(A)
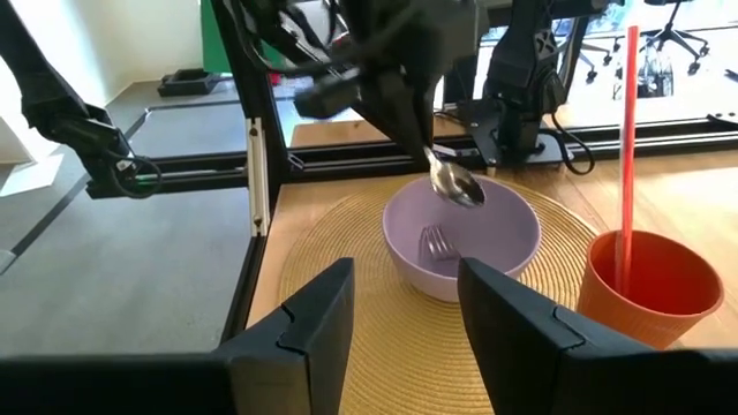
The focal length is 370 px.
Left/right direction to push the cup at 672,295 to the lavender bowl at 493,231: left.
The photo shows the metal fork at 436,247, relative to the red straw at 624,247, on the left.
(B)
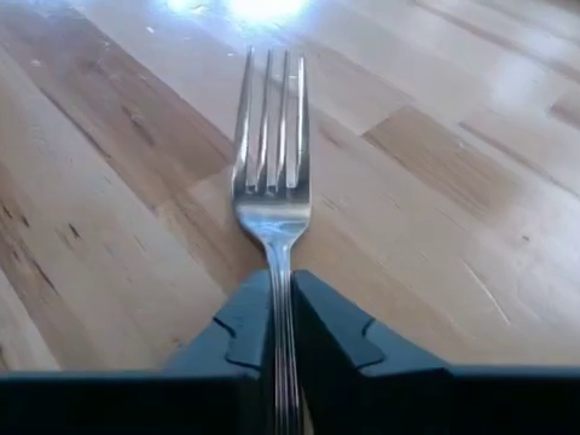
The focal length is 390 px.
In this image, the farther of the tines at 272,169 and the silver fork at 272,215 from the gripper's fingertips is the tines.
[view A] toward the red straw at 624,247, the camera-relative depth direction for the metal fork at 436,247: closer
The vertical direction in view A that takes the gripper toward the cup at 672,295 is down.
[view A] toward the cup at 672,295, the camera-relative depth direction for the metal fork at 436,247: closer
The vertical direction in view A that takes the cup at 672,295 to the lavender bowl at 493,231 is up.
